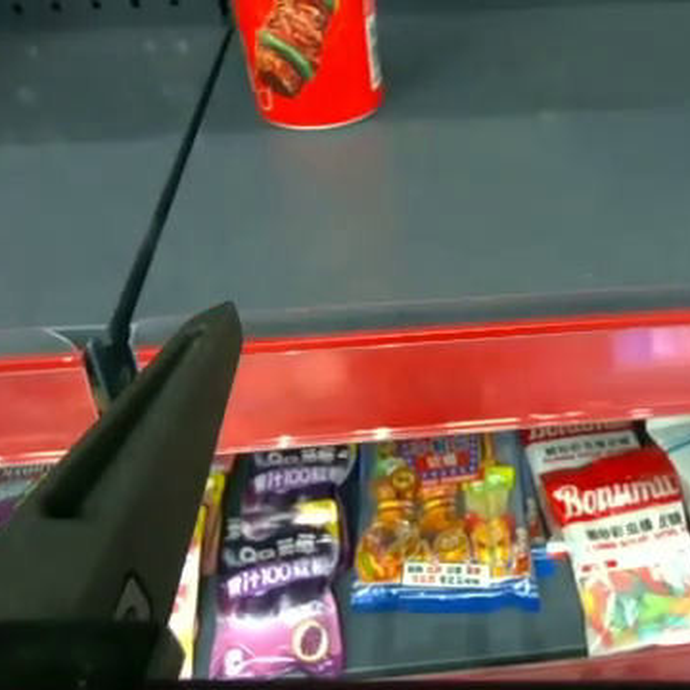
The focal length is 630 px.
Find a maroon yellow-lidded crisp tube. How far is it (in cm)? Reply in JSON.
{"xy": [309, 37], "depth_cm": 28.5}
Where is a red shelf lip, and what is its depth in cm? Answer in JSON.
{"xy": [470, 376], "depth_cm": 22.4}
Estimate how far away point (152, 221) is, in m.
0.26
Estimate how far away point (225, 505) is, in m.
0.62
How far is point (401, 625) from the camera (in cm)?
54.0
